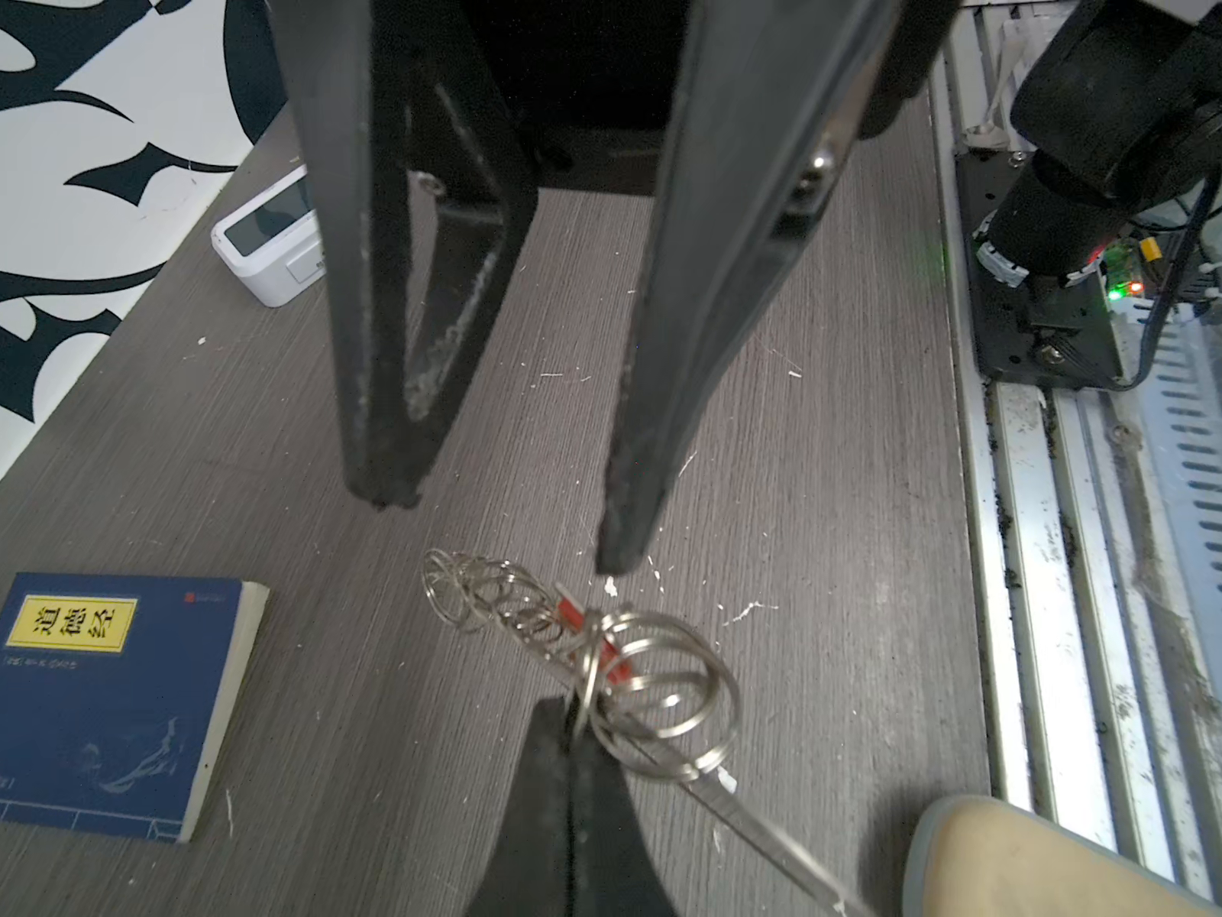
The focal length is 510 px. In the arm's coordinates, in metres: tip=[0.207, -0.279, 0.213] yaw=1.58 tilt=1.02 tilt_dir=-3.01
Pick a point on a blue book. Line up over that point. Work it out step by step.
Blue book: at (84, 733)
Where the gripper would land: (635, 754)
Gap right in the picture ~ -0.322 m
Gap up in the picture ~ 0.015 m
Picture right, in the arm's axes = (cos(yaw), sin(yaw)) = (cos(1.58), sin(1.58)) = (-0.009, 1.000)
Picture up, in the arm's axes = (-sin(yaw), cos(yaw)) = (-1.000, -0.009)
Move = gap right * picture right + gap up * picture up = -0.322 * (-0.009, 1.000) + 0.015 * (-1.000, -0.009) = (-0.012, -0.322) m
Target = tip + move = (0.207, -0.279) + (-0.012, -0.322) = (0.195, -0.601) m
Distance to move = sqrt((-0.012)**2 + (-0.322)**2) = 0.322 m
Lined up before moving (within 0.02 m)? 0.322 >= 0.02, so no
